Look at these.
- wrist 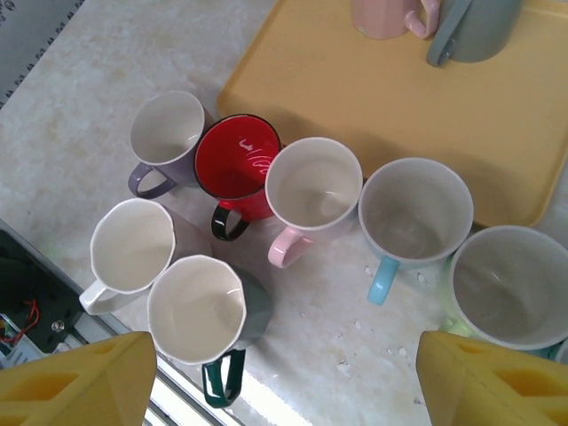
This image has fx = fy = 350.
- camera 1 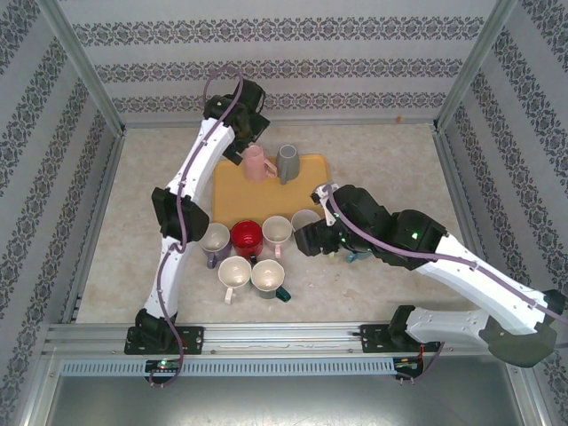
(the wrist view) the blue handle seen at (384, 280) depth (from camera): 261 mm
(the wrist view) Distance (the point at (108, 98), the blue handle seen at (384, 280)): 466 mm
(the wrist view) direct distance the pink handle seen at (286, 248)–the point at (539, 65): 341 mm
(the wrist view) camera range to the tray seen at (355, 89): 414 mm
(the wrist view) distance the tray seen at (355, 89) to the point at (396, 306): 252 mm
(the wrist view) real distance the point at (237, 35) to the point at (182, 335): 401 mm
